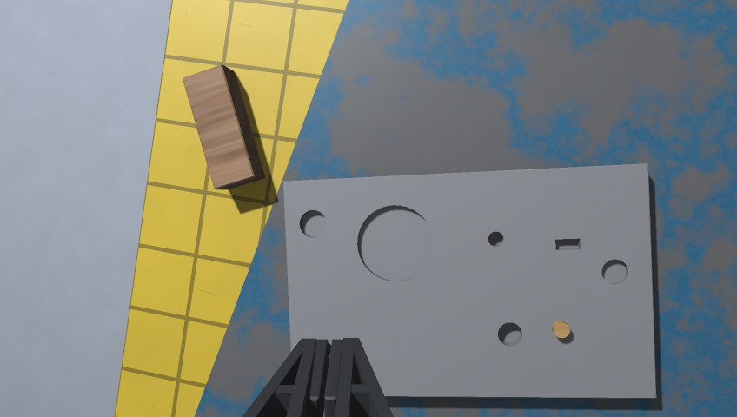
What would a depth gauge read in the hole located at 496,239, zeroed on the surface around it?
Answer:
1 centimetre
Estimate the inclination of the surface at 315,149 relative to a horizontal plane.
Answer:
0 deg
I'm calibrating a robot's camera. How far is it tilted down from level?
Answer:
82 deg
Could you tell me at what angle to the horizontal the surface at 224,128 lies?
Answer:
0 deg
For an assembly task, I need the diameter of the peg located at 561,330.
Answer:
1 centimetre
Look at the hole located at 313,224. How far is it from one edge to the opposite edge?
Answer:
2 centimetres
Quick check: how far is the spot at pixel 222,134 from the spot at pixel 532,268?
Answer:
21 centimetres
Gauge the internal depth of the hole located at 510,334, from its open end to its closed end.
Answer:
1 centimetre
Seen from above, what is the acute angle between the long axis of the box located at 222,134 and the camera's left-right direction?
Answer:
74 deg
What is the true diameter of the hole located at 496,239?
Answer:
1 centimetre
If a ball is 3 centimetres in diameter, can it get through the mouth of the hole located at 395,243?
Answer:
yep
